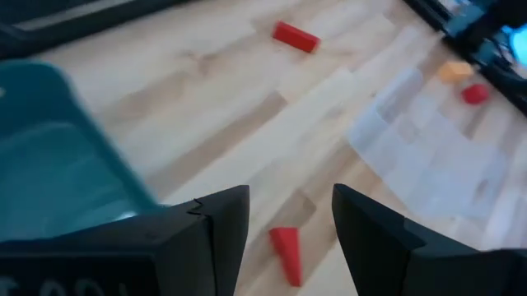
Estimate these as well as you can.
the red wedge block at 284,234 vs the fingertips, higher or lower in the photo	lower
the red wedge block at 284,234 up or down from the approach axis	down
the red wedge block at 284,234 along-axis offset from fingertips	14.0 centimetres
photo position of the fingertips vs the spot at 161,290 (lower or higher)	higher
